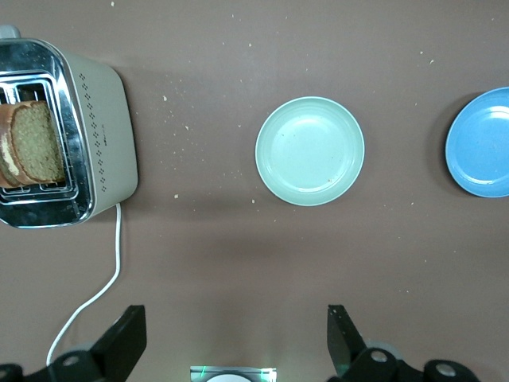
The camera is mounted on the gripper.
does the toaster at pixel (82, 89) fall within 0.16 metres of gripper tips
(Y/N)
N

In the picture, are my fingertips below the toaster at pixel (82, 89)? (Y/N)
Y

